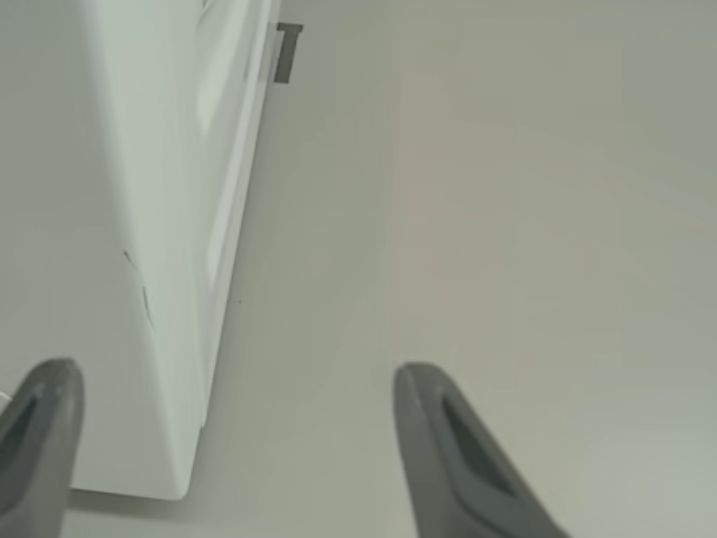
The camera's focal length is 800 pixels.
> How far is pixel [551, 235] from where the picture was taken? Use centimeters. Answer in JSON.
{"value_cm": 52.3}
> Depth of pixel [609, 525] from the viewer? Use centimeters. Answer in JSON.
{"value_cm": 39.8}
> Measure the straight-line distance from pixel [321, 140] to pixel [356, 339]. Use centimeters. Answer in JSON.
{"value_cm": 17.0}
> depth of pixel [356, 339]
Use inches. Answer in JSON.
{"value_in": 17.7}
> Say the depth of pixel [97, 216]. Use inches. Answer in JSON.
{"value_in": 8.0}
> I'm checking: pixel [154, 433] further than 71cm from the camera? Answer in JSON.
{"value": false}
